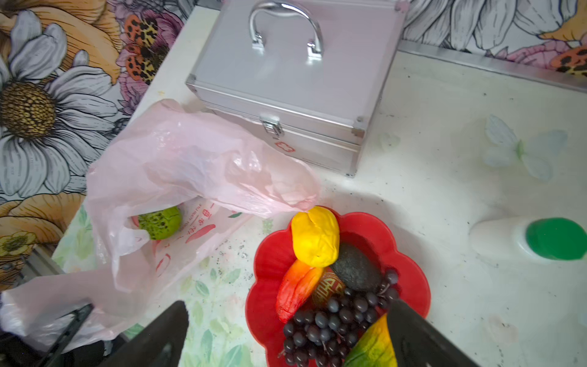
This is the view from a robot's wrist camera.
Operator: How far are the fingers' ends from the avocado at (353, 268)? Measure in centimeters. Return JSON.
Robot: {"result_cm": 21.2}
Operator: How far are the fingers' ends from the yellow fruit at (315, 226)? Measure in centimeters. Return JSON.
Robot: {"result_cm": 17.7}
